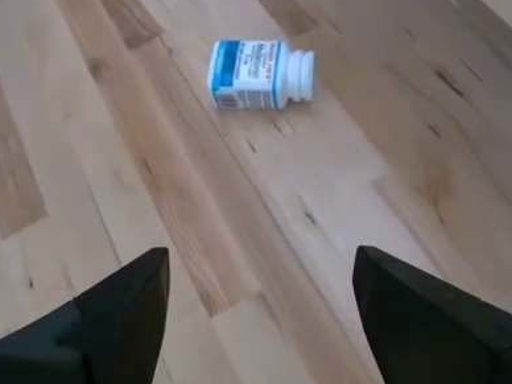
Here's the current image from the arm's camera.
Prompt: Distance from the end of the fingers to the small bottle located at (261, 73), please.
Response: 10.0 inches

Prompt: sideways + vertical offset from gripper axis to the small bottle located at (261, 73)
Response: right by 0.6 inches, up by 1.1 inches

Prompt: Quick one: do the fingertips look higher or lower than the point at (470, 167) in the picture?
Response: lower

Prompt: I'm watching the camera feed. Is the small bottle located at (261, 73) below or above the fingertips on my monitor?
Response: above

